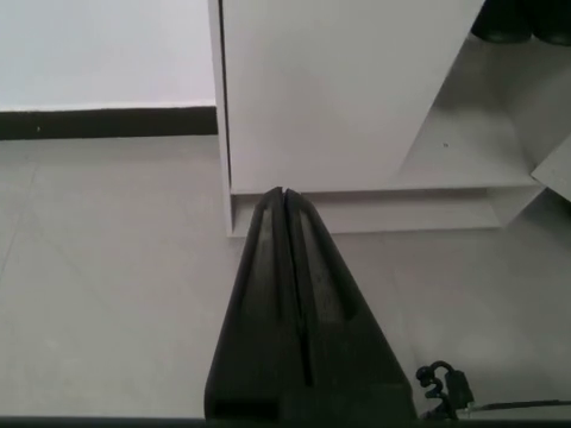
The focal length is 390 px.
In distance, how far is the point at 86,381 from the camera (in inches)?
16.65

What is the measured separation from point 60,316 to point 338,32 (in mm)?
447

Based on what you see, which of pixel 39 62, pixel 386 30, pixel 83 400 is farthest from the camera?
pixel 39 62

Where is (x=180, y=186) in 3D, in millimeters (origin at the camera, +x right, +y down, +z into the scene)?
(-162, -43, 581)

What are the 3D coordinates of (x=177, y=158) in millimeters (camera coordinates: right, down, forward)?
(-173, -88, 608)

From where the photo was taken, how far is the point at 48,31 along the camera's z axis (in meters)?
0.476

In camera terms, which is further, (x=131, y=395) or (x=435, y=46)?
(x=131, y=395)

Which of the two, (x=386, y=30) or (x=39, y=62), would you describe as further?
(x=39, y=62)

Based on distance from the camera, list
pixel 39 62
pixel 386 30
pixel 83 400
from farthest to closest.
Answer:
pixel 39 62 > pixel 83 400 > pixel 386 30

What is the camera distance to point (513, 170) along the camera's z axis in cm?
50.5

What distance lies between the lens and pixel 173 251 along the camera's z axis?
52.3cm

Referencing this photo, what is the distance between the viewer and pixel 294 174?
0.436 meters

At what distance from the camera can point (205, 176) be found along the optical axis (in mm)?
595

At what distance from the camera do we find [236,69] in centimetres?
32.0

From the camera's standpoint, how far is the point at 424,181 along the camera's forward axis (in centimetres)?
48.9

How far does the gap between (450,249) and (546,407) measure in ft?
0.703

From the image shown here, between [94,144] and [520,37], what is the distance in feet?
1.886

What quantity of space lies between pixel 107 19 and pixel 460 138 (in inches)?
18.91

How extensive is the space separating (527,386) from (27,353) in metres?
0.596

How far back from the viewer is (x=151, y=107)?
0.582 meters

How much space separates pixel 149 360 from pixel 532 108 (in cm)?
55.8

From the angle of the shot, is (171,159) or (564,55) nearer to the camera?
(564,55)

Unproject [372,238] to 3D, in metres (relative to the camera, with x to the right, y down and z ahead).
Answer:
(0.124, 0.035, 0.574)
